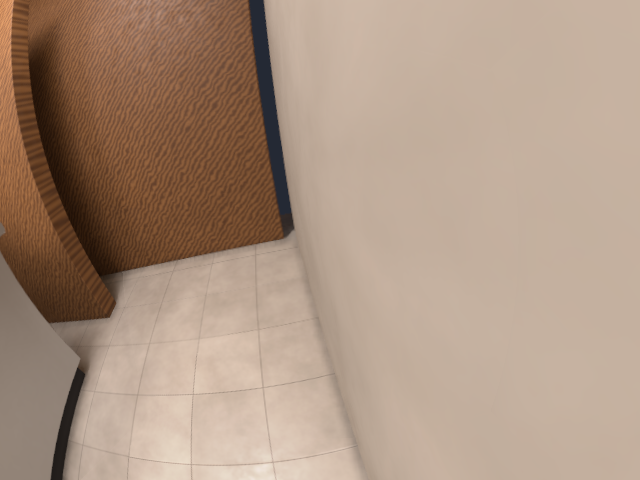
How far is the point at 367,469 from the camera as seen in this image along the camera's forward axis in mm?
499

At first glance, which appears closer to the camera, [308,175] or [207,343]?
[308,175]

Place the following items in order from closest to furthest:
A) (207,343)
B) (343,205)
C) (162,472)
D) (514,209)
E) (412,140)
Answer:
(514,209) < (412,140) < (343,205) < (162,472) < (207,343)

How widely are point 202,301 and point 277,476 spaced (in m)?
0.963

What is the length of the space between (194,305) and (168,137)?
958mm

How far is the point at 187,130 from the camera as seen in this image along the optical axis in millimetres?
1191

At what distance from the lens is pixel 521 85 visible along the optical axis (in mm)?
47

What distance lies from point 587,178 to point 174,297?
1.586 metres

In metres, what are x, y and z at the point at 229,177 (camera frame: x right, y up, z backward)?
(-0.535, 0.369, -1.398)

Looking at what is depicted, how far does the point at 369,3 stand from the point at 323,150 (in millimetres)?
230

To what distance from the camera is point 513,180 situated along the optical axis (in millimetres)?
63

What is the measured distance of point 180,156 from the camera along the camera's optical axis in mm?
1256

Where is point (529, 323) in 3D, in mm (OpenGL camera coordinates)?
(72, -29, -62)

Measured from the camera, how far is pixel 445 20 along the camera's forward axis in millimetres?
63

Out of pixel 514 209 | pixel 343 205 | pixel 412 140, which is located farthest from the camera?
pixel 343 205

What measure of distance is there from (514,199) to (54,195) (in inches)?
64.53

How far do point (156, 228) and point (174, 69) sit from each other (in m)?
1.004

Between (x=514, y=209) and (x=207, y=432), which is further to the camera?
(x=207, y=432)

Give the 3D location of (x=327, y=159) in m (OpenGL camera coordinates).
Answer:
(0.010, 0.106, -0.322)

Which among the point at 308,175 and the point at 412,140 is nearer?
the point at 412,140

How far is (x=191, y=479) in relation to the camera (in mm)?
495

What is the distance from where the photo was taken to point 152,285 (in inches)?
54.41

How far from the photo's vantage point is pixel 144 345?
98.6cm
